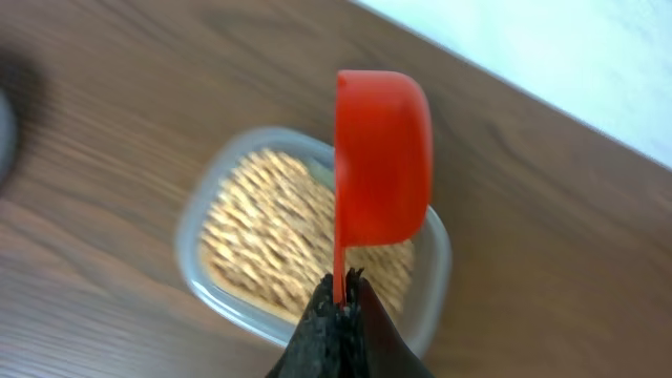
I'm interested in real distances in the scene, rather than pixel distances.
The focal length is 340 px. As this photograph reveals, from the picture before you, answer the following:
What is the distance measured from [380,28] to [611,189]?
326 millimetres

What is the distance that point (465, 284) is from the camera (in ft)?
1.004

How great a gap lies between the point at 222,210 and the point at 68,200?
0.127 meters

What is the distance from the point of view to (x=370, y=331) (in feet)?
0.214

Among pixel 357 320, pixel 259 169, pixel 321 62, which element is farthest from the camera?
pixel 321 62

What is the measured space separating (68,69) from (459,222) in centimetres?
35.6

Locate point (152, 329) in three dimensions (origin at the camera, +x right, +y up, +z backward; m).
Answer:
(-0.123, -0.097, -0.230)

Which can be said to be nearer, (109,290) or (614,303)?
(109,290)

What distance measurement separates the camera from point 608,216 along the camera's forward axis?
1.246ft

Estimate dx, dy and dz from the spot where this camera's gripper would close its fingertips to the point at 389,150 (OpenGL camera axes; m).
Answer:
(0.017, 0.046, -0.005)

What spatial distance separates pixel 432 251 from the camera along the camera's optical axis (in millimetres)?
230

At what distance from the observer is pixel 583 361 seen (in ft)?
1.035

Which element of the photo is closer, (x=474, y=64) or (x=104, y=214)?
(x=104, y=214)

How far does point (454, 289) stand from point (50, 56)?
38.3 cm

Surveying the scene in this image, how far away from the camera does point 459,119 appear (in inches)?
14.22

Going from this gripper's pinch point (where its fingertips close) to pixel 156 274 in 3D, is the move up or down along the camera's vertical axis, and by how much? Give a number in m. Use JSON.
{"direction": "down", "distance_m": 0.027}

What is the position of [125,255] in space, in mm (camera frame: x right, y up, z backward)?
(-146, -48, -239)

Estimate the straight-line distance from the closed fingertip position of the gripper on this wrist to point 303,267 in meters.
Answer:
0.129

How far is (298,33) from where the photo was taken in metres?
0.336

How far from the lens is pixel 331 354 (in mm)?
63

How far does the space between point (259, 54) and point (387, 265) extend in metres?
0.222

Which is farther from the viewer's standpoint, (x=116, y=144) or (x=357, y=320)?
(x=116, y=144)

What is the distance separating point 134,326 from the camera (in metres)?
0.228

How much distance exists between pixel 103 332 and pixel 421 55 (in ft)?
1.239

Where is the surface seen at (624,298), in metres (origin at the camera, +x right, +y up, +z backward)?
(0.303, -0.116, -0.351)

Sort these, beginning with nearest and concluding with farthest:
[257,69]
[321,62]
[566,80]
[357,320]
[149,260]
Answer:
[357,320]
[149,260]
[257,69]
[321,62]
[566,80]

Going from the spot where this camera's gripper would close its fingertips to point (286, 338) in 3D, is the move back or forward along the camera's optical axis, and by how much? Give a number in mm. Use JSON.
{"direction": "forward", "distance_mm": 90}
